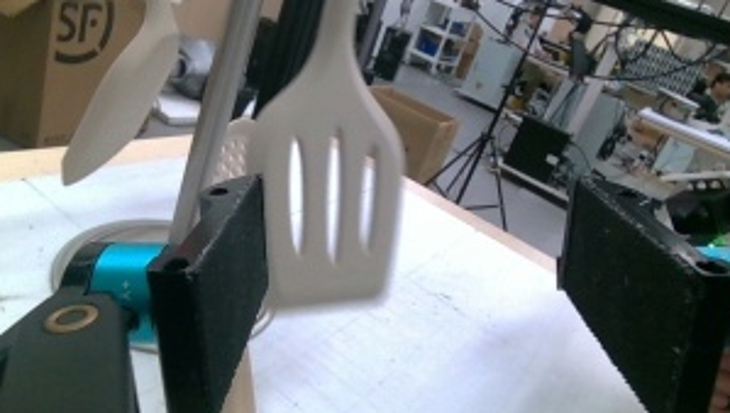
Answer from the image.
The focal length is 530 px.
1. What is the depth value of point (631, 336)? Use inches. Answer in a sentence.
The distance between the camera and point (631, 336) comes out to 3.2 inches.
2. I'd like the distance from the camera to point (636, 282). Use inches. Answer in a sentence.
The depth of point (636, 282) is 3.1 inches.
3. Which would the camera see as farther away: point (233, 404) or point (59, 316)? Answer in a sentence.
Comparing how far point (233, 404) and point (59, 316) are from the camera, the farther is point (233, 404).
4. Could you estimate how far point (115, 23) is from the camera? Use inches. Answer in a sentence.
In this image, the depth of point (115, 23) is roughly 66.6 inches.
